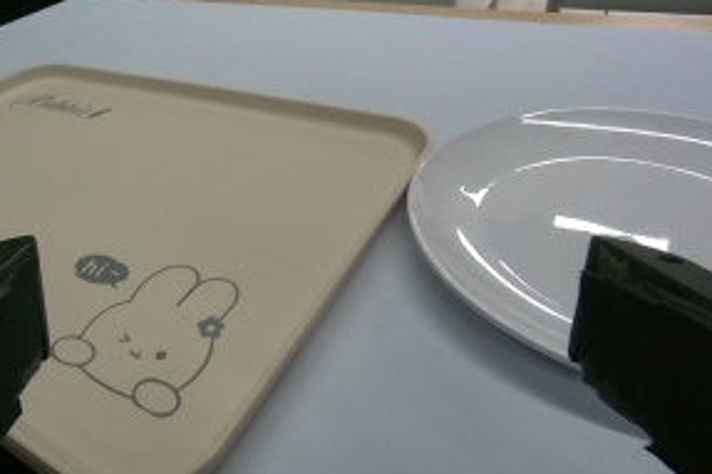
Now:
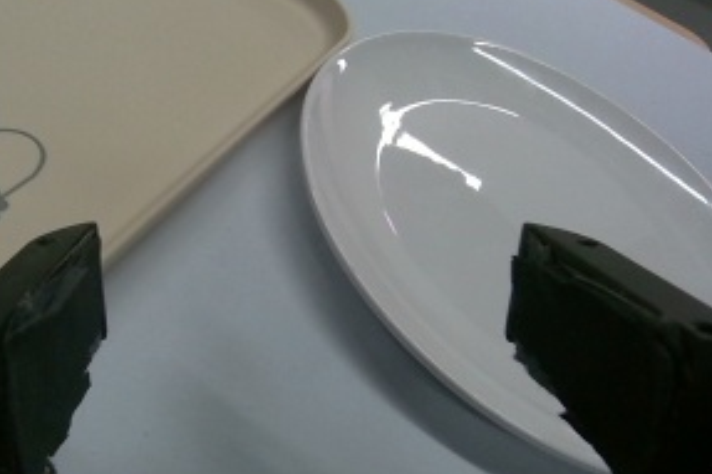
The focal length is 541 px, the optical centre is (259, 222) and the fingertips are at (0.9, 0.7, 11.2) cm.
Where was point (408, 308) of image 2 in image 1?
[537, 326]
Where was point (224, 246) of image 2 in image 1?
[377, 319]
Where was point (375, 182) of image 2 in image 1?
[485, 243]
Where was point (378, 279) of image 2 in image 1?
[504, 310]
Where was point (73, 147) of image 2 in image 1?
[255, 279]
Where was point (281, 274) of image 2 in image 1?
[427, 327]
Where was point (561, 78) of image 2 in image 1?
[630, 114]
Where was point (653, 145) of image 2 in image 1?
out of view
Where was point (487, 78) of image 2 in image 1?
[560, 138]
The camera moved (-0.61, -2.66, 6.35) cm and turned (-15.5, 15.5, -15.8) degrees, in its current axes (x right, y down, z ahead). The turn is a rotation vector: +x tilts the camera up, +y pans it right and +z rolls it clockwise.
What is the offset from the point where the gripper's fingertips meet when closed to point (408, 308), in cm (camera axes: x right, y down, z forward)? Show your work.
Match in image 1: (537, 326)
Lens distortion: small
Without the rotation = (537, 326) rotated by (15.5, -15.5, 15.8) degrees = (353, 222)
Parallax in y = 222 - 308 = -86 px
Pixels from centre = 222 - 222 = 0 px
Depth = (focal length * move down - pixels from centre * move ahead) / parallax = (541 * (-2.66) - 0 * 6.35) / (-86) = (-1439.06 - 0) / (-86) = -1439.06 / (-86) = 16.7 cm
Right of the camera = (x - centre x) * depth / focal length = (408 - 259) * 16.7 / 541 = 4.6 cm
Down from the camera = (y - centre y) * depth / focal length = (308 - 222) * 16.7 / 541 = 2.7 cm
From the fingertips = (right, down, depth) - fingertips = (4.6, 2.7, 16.7) - (0.9, 0.7, 11.2) = (3.7, 2.0, 5.5) cm
Between the fingers? no
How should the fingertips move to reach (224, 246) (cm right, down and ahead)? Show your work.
Match in image 1: (377, 319)
Lens distortion: small
Without the rotation = (377, 319) rotated by (15.5, -15.5, 15.8) degrees = (219, 180)
Parallax in y = 180 - 246 = -66 px
Pixels from centre = 180 - 222 = -42 px
Depth = (focal length * move down - pixels from centre * move ahead) / parallax = (541 * (-2.66) - (-42) * 6.35) / (-66) = (-1439.06 - (-266.7)) / (-66) = -1172.36 / (-66) = 17.8 cm
Right of the camera = (x - centre x) * depth / focal length = (224 - 259) * 17.8 / 541 = -1.2 cm
Down from the camera = (y - centre y) * depth / focal length = (246 - 222) * 17.8 / 541 = 0.8 cm
From the fingertips = (right, down, depth) - fingertips = (-1.2, 0.8, 17.8) - (0.9, 0.7, 11.2) = (-2.1, 0.1, 6.6) cm
Between the fingers? no
